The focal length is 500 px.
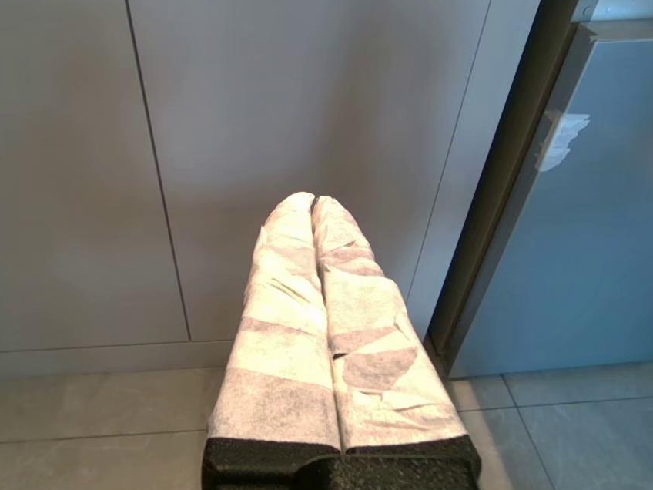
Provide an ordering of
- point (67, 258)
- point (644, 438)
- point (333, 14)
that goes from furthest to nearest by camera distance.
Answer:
point (644, 438), point (67, 258), point (333, 14)

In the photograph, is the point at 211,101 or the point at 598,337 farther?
the point at 598,337

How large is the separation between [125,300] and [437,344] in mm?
691

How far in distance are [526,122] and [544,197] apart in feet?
0.39

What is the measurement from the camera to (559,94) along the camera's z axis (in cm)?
72.8

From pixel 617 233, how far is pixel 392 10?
0.55m

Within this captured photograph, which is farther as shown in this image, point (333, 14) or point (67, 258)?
point (67, 258)

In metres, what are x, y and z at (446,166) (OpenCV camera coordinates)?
(0.191, -0.129, 0.855)

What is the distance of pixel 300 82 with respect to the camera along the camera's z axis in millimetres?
700

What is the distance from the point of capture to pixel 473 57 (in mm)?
728

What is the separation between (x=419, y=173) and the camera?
85.5cm

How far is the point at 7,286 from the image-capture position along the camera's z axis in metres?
0.87

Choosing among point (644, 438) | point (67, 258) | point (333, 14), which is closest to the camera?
point (333, 14)

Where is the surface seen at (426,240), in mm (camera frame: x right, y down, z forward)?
(180, -10, 970)

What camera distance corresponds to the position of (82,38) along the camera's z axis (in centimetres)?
60.0

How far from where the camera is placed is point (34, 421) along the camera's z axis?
3.303 feet

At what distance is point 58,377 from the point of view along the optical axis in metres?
1.08

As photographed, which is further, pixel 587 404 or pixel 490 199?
pixel 587 404

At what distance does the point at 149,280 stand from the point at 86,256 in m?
0.12

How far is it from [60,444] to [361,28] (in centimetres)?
95.7

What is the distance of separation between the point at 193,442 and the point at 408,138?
2.376ft

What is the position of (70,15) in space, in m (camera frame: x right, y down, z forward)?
(-0.310, -0.279, 0.576)

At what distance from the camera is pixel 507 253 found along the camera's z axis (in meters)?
0.90
